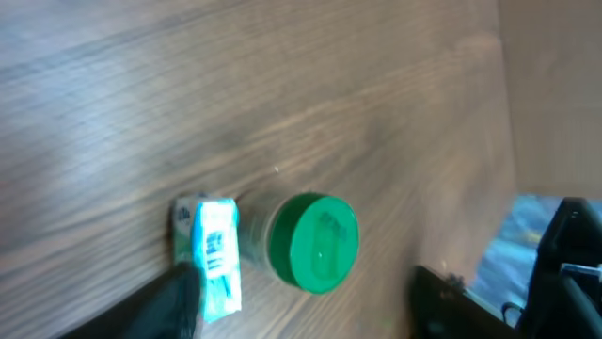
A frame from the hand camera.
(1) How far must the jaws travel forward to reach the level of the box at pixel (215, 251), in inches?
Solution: 2.9
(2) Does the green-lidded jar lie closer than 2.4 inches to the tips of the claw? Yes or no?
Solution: No.
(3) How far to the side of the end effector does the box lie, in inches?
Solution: 2.0 left
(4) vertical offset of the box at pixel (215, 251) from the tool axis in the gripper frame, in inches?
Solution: 2.1 down
